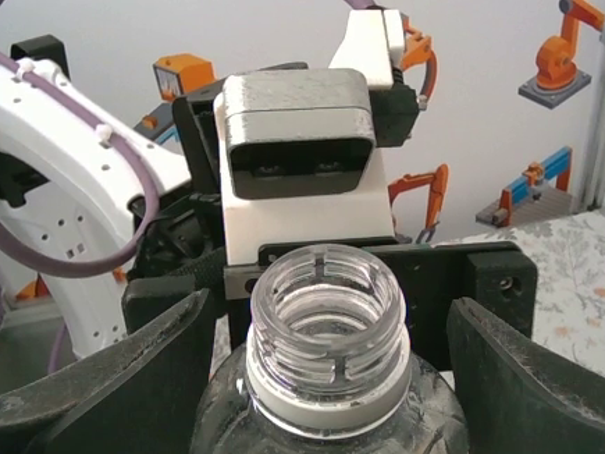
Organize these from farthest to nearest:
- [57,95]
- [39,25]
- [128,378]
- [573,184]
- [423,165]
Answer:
[573,184] > [423,165] > [39,25] > [57,95] > [128,378]

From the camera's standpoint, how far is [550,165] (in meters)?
0.944

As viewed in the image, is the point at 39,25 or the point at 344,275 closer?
the point at 344,275

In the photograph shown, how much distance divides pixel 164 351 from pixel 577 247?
0.877m

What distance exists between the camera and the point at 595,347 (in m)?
0.675

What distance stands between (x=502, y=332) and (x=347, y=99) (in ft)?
0.252

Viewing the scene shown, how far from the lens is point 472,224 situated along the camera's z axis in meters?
0.989

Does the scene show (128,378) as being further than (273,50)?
No

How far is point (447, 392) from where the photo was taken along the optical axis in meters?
0.125

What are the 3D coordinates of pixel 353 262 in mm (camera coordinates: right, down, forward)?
(12, 8, 122)

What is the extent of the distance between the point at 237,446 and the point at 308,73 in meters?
0.100

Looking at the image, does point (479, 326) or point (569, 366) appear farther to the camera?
point (479, 326)

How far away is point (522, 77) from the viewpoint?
2.764ft

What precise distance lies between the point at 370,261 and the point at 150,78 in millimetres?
711

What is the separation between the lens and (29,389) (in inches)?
3.40

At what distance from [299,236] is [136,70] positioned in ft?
2.120

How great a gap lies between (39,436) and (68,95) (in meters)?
0.369

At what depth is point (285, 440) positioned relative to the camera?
10.4 centimetres

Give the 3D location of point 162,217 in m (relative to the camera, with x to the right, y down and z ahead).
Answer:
(-0.079, -0.005, 0.317)

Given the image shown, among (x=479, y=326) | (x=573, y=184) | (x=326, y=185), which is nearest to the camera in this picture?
(x=479, y=326)

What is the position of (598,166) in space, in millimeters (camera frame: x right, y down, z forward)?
(522, -107, 929)

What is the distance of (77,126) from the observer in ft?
1.206

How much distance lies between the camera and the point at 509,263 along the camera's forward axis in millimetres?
172
